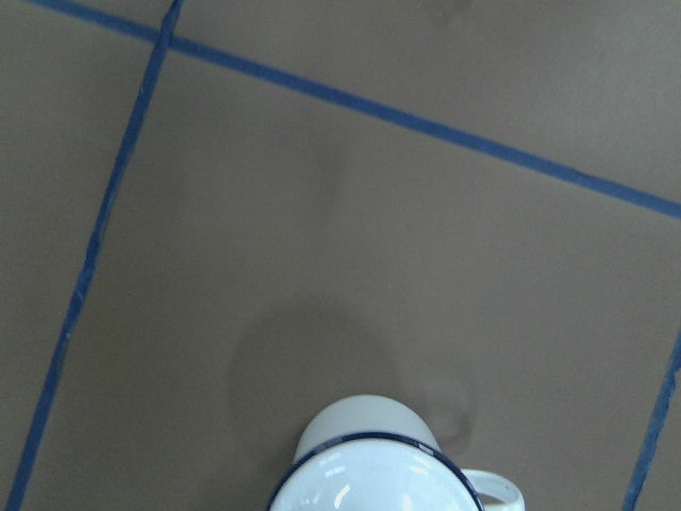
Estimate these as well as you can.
What's the distance to the surface at 434,223 from the camera position? Round it. Approx. 33 cm
I'd like the distance from the camera to the surface at 618,342. Round it. Approx. 33 cm
How far away from the viewer does the surface at 531,385 sit? Round it. Approx. 33 cm
From where this photo was taken, how far away is the surface at 253,400? Round it. Approx. 33 cm
How far away from the viewer does the surface at 118,282 sit? Round it. Approx. 34 cm
Let me know the depth of the surface at 48,209. Round it. Approx. 34 cm
how far is the surface at 118,282 from the surface at 253,400 in real life
Round it. Approx. 12 cm
Depth to the surface at 271,335, please. Round it. Approx. 33 cm
